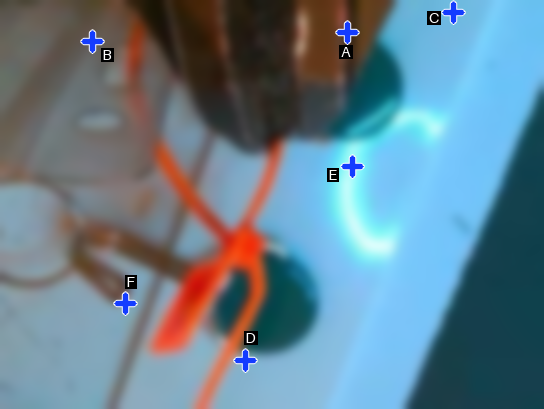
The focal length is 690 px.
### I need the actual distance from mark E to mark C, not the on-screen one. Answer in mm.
Roughly 30 mm in a straight line.

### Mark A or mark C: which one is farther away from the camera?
mark C

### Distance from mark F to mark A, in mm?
roughly 64 mm

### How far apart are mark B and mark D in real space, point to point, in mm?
They're about 57 mm apart.

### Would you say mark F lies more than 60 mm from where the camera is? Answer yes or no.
Yes

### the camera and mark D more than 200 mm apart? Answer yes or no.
No

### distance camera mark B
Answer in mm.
It's 107 mm away.

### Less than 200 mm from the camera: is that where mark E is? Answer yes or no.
Yes

